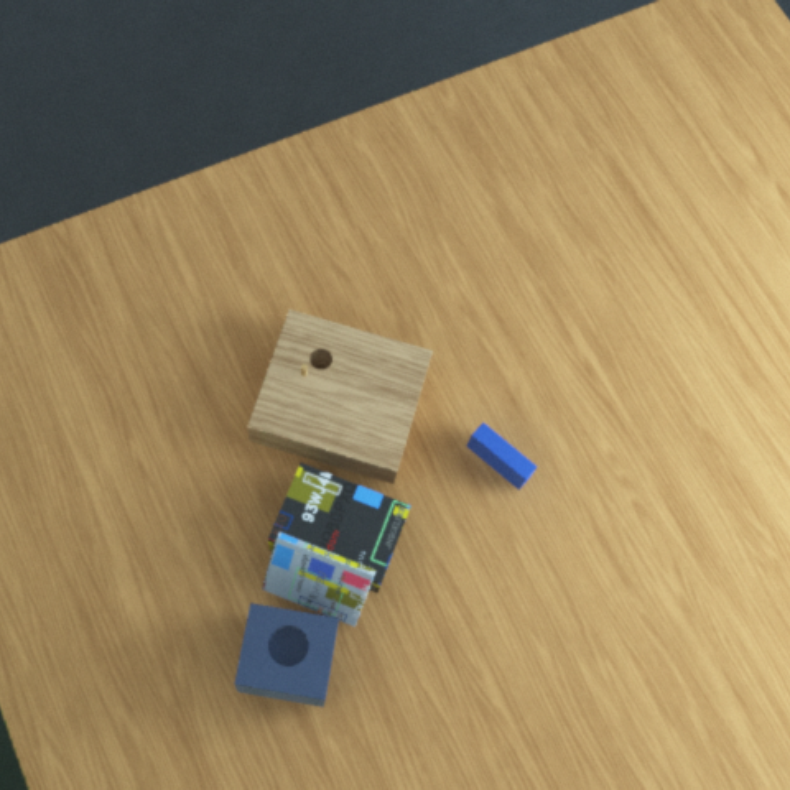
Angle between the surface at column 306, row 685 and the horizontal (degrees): 0 deg
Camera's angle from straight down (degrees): 22 deg
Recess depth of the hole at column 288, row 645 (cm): 1.4 centimetres
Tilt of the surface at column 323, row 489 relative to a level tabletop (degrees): 0 deg
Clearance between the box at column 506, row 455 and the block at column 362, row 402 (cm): 6.3 centimetres
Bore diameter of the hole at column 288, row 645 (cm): 3.8 centimetres
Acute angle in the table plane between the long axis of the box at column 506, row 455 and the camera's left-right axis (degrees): 41 deg
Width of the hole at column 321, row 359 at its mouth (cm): 2.4 centimetres
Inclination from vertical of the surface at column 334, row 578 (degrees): 34 deg
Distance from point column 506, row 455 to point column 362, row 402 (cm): 15.8 centimetres
